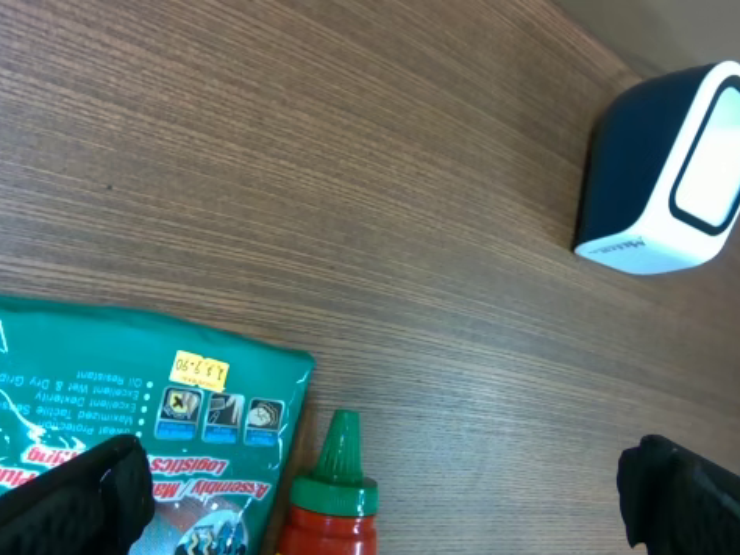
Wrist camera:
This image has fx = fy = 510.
Is the gripper going to be short of the green packet even after moving 4.4cm in the direction it points?
A) No
B) Yes
B

teleop check: sideways distance from claw to the green packet?
A) right: 12.1cm
B) left: 12.1cm
B

